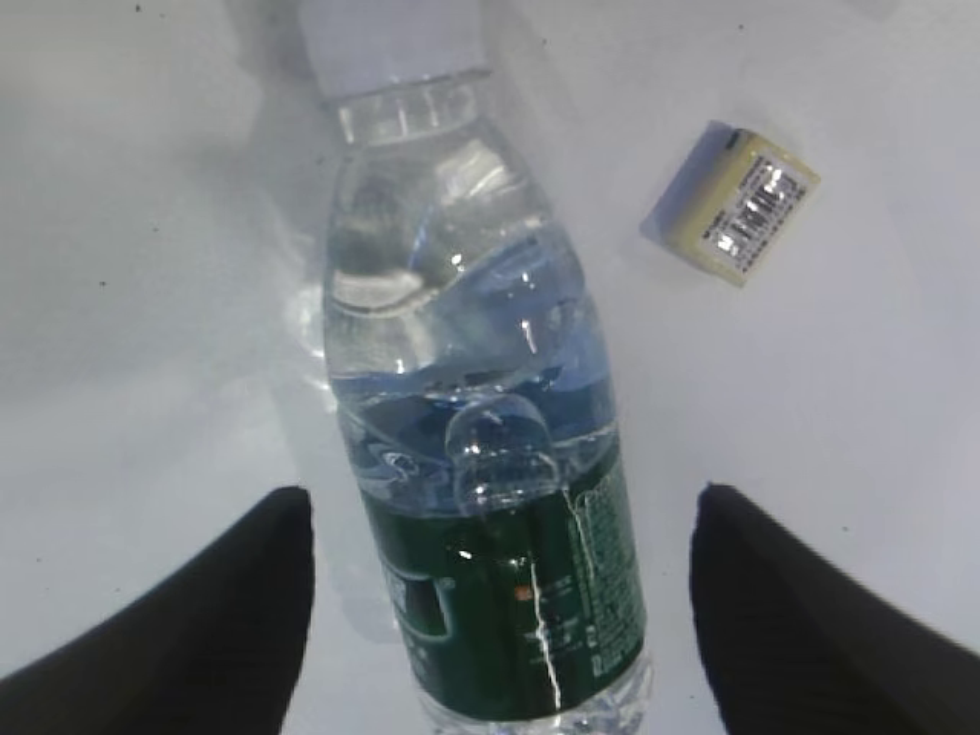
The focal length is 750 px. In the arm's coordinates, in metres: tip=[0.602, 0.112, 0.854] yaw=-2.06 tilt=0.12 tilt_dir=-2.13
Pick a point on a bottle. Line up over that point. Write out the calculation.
Bottle: pixel (476, 398)
Spot straight below the gripper: (488, 462)
Offset right in the image ≈ -0.002 m
Offset up in the image ≈ 0.012 m
Image right, in the arm's axes = (cos(yaw), sin(yaw)) = (cos(-2.06), sin(-2.06)) = (-0.470, -0.883)
Image up, in the arm's axes = (-sin(yaw), cos(yaw)) = (0.883, -0.470)
Move = offset right × image right + offset up × image up = -0.002 × (-0.470, -0.883) + 0.012 × (0.883, -0.470) = (0.012, -0.004) m
New position = tip + move = (0.602, 0.112) + (0.012, -0.004) = (0.614, 0.108) m
Distance to move = √(0.012² + (-0.004)²) = 0.013 m
Lined up already (within 0.02 m)? 0.013 < 0.02, so yes
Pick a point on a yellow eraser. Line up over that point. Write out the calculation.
Yellow eraser: pixel (734, 204)
Spot straight below the gripper: (488, 462)
Offset right in the image ≈ 0.063 m
Offset up in the image ≈ 0.040 m
Image right, in the arm's axes = (cos(yaw), sin(yaw)) = (cos(-2.06), sin(-2.06)) = (-0.470, -0.883)
Image up, in the arm's axes = (-sin(yaw), cos(yaw)) = (0.883, -0.470)
Move = offset right × image right + offset up × image up = 0.063 × (-0.470, -0.883) + 0.040 × (0.883, -0.470) = (0.006, -0.074) m
New position = tip + move = (0.602, 0.112) + (0.006, -0.074) = (0.608, 0.038) m
Distance to move = √(0.006² + (-0.074)²) = 0.074 m
Lined up already (within 0.02 m)? 0.074 ≥ 0.02, so no
